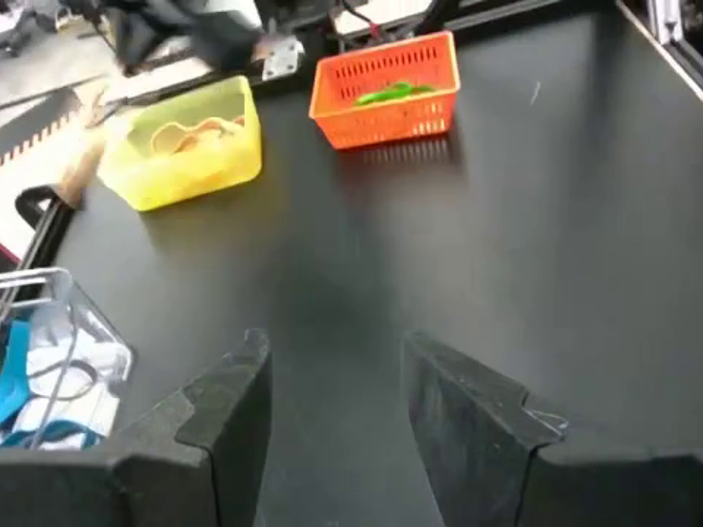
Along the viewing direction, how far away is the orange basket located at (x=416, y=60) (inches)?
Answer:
around 21.6 inches
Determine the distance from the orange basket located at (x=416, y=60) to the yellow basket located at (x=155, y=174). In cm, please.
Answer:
around 32.9 centimetres
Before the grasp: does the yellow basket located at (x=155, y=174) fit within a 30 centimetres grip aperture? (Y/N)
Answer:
Y
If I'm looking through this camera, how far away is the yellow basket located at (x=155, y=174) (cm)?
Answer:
around 54.4 centimetres
